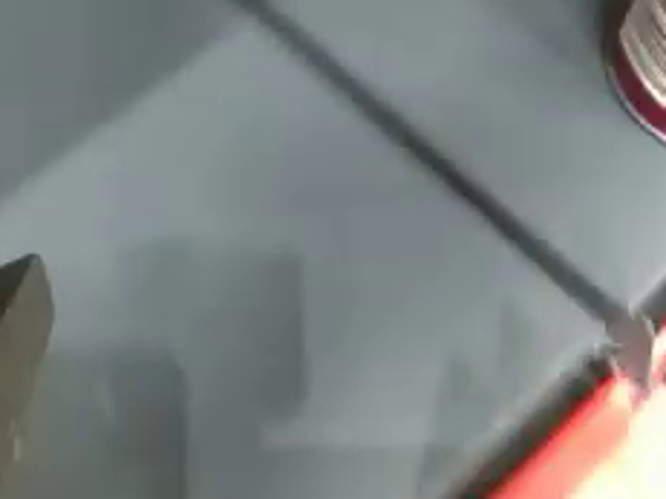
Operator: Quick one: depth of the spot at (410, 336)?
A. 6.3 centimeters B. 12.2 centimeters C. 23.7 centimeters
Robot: C. 23.7 centimeters
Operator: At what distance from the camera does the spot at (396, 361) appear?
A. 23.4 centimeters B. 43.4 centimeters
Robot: A. 23.4 centimeters
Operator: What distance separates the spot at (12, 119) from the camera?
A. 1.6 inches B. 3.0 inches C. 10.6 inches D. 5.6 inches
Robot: C. 10.6 inches
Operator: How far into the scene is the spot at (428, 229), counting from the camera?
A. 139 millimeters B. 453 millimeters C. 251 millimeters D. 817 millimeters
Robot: C. 251 millimeters
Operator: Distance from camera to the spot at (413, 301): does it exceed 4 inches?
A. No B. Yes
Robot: B. Yes
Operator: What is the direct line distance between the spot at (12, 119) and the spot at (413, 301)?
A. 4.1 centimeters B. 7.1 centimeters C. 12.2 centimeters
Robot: C. 12.2 centimeters
